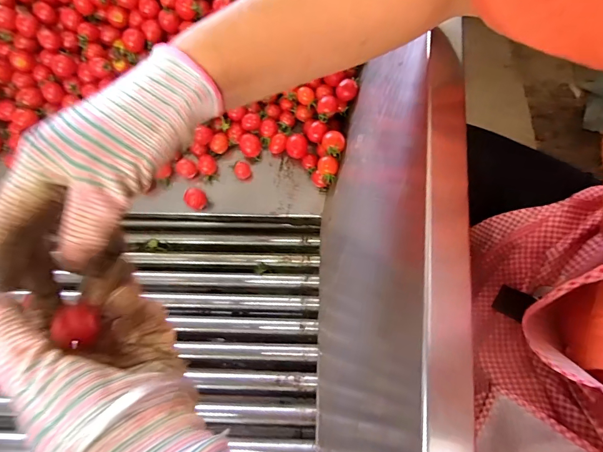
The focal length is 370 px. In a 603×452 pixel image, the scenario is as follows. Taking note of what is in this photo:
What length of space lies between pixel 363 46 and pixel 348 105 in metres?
0.217

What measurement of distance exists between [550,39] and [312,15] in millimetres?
151

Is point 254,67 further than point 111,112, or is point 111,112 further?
point 254,67

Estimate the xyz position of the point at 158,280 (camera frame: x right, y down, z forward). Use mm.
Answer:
(-185, 71, 489)

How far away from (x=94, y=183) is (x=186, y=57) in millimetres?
90

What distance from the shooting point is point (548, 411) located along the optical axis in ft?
1.205

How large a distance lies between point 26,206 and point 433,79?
0.331 metres

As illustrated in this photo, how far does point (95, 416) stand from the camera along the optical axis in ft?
0.566

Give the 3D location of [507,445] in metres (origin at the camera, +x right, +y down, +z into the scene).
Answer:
(0.213, 0.226, 0.378)

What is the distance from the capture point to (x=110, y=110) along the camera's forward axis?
213mm

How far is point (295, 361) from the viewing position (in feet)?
1.341

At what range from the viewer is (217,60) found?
0.739 feet

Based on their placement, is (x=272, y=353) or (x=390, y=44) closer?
(x=390, y=44)

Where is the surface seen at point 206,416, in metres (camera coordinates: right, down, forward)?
(-0.094, 0.189, 0.374)

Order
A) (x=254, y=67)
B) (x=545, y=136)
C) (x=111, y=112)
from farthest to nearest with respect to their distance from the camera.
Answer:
1. (x=545, y=136)
2. (x=254, y=67)
3. (x=111, y=112)

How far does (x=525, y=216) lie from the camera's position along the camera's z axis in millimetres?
478

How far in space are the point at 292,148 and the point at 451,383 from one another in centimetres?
34.8

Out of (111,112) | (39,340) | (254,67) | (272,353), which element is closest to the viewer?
(39,340)

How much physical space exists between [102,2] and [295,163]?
32.3 cm

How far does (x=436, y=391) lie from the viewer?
1.443 ft

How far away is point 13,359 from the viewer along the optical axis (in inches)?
7.16

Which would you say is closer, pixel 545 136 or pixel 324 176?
pixel 324 176

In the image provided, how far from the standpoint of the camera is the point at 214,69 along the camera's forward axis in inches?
8.98
